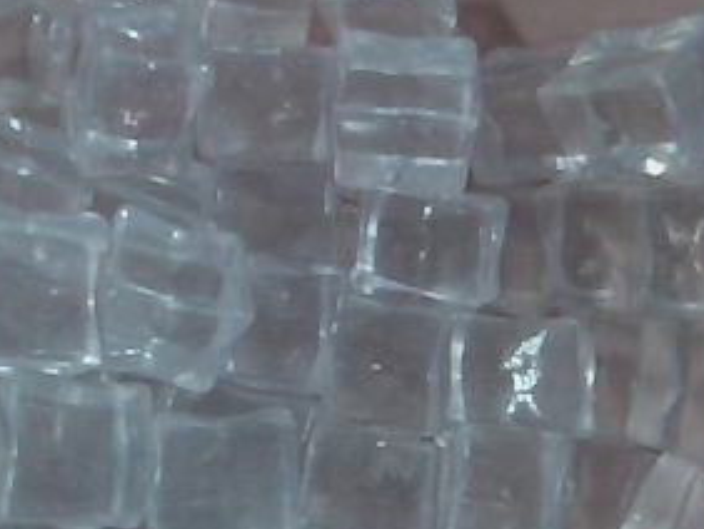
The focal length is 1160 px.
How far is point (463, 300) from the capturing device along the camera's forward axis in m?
0.208

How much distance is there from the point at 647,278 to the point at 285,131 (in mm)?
68

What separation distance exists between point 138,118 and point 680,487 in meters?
0.109

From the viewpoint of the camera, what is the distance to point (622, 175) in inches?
7.93

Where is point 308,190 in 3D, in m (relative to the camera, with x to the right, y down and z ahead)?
(-0.008, -0.013, 0.201)

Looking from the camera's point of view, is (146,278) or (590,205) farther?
(590,205)

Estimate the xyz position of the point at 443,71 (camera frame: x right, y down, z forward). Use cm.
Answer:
(1.6, -3.4, 20.2)

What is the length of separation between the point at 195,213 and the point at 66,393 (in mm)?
38

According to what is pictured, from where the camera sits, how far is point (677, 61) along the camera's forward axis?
19.1 cm

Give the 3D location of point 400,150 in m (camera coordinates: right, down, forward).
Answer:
(0.008, -0.020, 0.203)

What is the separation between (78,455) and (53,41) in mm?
69

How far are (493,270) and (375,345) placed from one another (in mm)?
26

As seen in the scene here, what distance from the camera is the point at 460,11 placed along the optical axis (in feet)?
0.708

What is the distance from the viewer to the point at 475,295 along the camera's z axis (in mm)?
208

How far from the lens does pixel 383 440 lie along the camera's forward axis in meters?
0.197

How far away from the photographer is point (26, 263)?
18.2cm

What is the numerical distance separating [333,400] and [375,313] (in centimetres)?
1.8

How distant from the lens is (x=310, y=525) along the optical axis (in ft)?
0.622

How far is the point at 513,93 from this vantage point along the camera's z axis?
0.205m

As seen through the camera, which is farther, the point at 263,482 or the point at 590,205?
the point at 590,205
